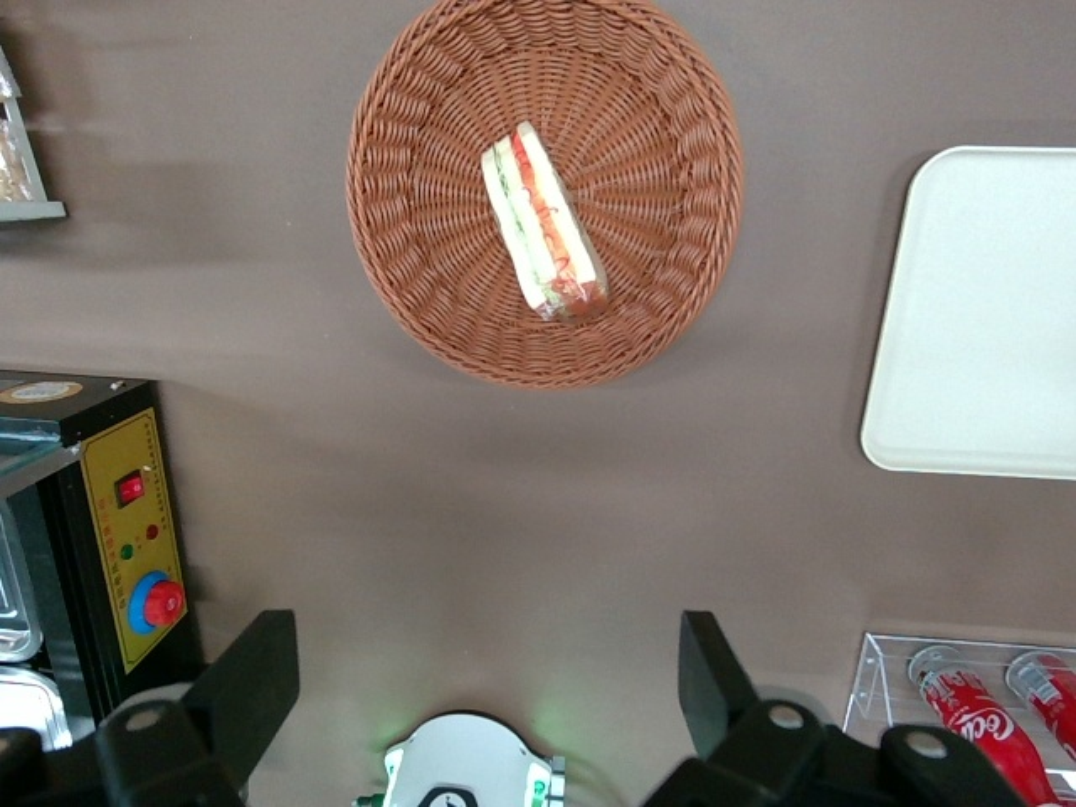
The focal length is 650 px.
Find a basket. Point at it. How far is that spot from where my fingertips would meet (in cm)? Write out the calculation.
Where the fingertips would meet: at (494, 621), depth: about 16.3 cm
Basket: at (622, 96), depth: about 49.4 cm
Ahead = object depth - fingertip depth = 49.4 - 16.3 = 33.1 cm
Right of the fingertips: about 7.3 cm
Down from the fingertips: about -29.3 cm
Total distance = sqrt(ahead^2 + right^2 + down^2) = sqrt(33.1^2 + 7.3^2 + (-29.3)^2) = 44.8 cm
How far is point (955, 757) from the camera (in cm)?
9.2
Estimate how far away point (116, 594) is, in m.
0.578
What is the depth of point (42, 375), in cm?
61.0
